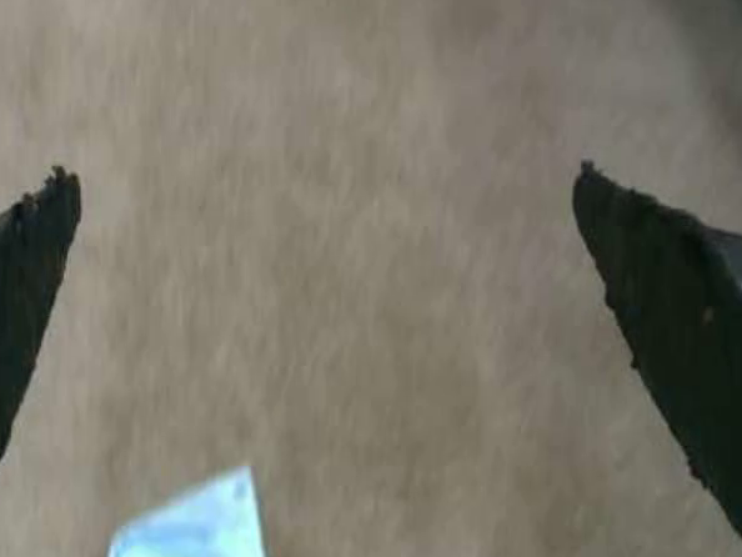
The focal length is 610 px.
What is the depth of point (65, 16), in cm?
58.7
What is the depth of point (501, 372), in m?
0.449
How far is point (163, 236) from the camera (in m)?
0.472
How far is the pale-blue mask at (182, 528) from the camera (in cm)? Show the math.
Real span ≈ 8.2 cm
Opposite edges: (120, 528), (261, 528)
Span in pixels = 261 − 120 = 141 px
Depth = focal length × real span ÷ span in pixels = 610 × 8.2 ÷ 141 = 35.5 cm
